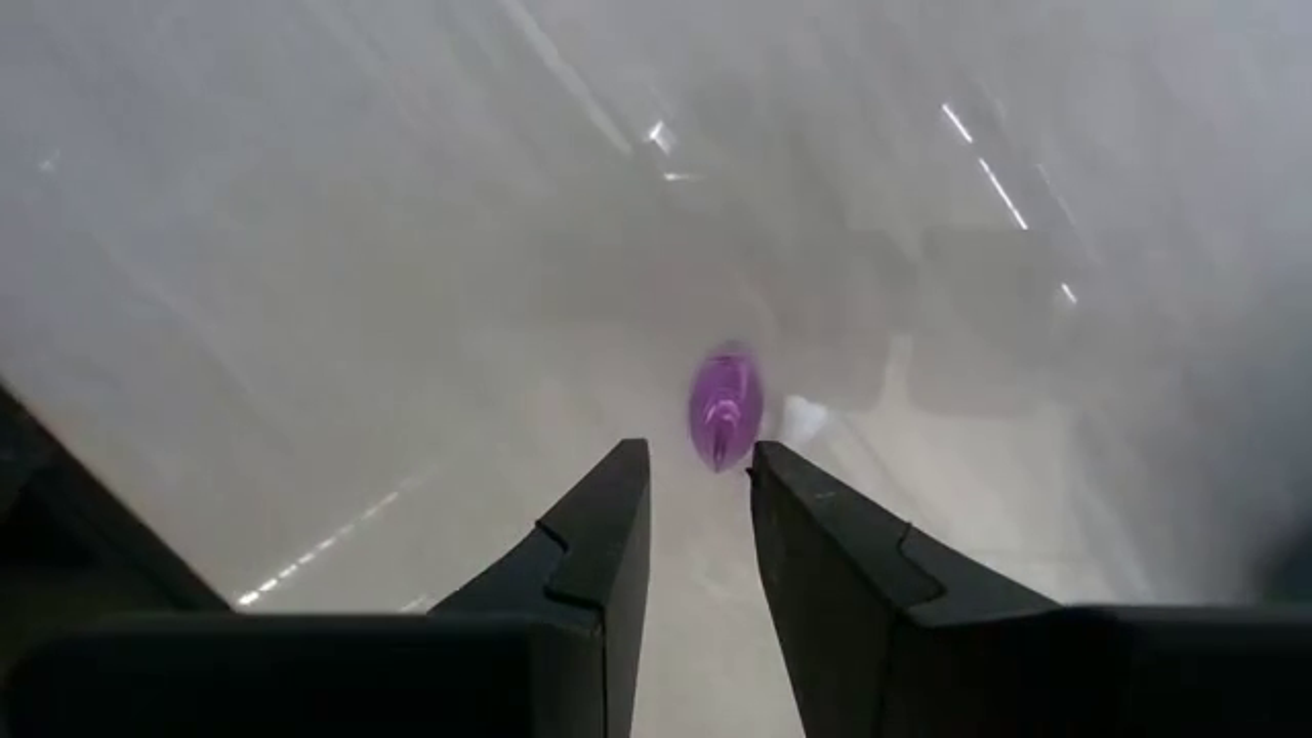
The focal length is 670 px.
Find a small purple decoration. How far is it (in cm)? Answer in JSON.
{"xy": [720, 406], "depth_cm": 13.5}
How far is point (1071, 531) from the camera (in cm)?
13.7
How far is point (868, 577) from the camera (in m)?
0.066
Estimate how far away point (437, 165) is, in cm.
13.3
